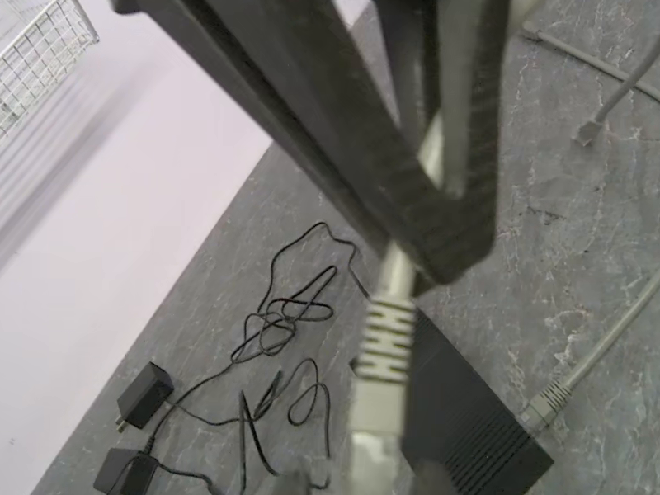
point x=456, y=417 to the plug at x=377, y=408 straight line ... 273 millimeters
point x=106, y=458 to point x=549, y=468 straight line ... 459 millimeters
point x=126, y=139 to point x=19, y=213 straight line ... 145 millimeters
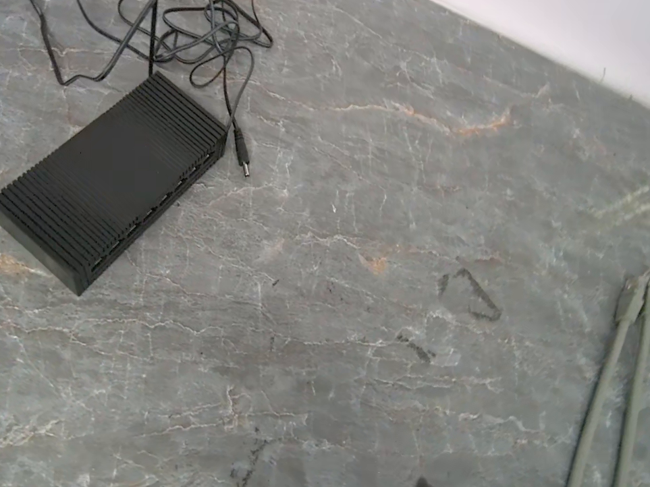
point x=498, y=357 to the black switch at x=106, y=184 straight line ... 284 millimeters
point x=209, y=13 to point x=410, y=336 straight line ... 293 millimeters
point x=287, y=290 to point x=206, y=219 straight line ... 71 millimeters
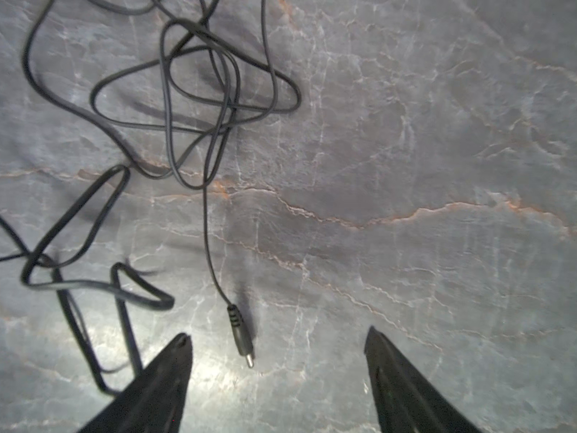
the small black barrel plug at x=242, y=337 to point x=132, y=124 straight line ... 111 millimeters
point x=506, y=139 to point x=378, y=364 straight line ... 136 millimeters
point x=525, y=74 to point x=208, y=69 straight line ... 169 millimeters
